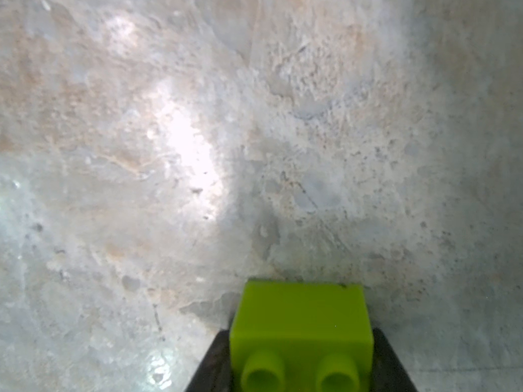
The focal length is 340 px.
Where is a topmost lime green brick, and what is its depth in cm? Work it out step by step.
Position in the image: (300, 329)
Edges: (232, 368), (370, 372)
Span in pixels = sqrt((370 - 232)^2 + (372 - 368)^2) = 138 px
True span: about 3.1 cm
Distance = focal length * true span / span in pixels = 340 * 3.1 / 138 = 7.6 cm
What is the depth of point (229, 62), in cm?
7.9
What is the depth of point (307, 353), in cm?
7.5
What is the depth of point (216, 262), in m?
0.09
